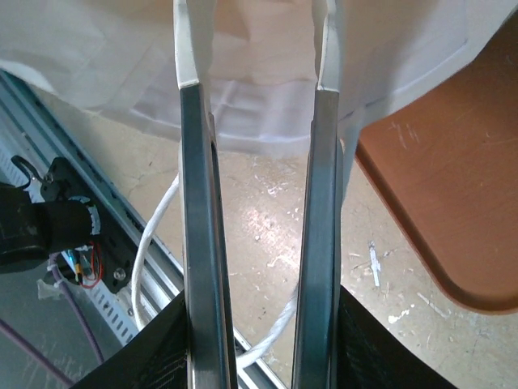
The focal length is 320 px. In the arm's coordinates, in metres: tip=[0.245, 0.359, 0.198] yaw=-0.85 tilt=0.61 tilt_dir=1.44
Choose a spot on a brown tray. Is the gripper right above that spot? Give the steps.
Brown tray: at (439, 160)
Going straight down, the gripper lands at: (264, 300)
Offset right in the picture ≈ 0.058 m
Offset up in the picture ≈ 0.052 m
Picture right, in the arm's axes = (cos(yaw), sin(yaw)) = (cos(-0.85), sin(-0.85)) = (0.660, -0.751)
Picture up, in the arm's axes = (-sin(yaw), cos(yaw)) = (0.751, 0.660)
Move = offset right × picture right + offset up × picture up = 0.058 × (0.660, -0.751) + 0.052 × (0.751, 0.660) = (0.077, -0.009) m
Target = tip + move = (0.245, 0.359) + (0.077, -0.009) = (0.322, 0.350) m
Length of the move = √(0.077² + (-0.009)²) = 0.078 m
Lined up (within 0.02 m)? 0.078 ≥ 0.02, so no
